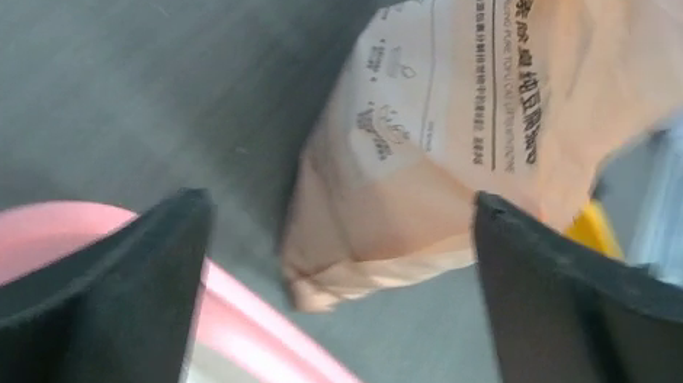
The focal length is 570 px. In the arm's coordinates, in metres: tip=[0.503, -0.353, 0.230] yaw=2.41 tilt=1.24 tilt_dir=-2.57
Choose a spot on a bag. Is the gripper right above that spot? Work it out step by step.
Bag: at (502, 84)
Where the gripper would land: (109, 247)
Error right in the image ≈ 0.128 m
Error up in the image ≈ 0.073 m
Image right, in the arm's axes = (cos(yaw), sin(yaw)) = (cos(2.41), sin(2.41)) = (-0.744, 0.668)
Image up, in the arm's axes = (-sin(yaw), cos(yaw)) = (-0.668, -0.744)
Move = error right * image right + error up * image up = 0.128 * (-0.744, 0.668) + 0.073 * (-0.668, -0.744) = (-0.144, 0.031) m
New position = tip + move = (0.503, -0.353) + (-0.144, 0.031) = (0.359, -0.322) m
Length of the move = sqrt((-0.144)^2 + 0.031^2) = 0.147 m
Lined up (within 0.02 m)? 0.147 >= 0.02, so no
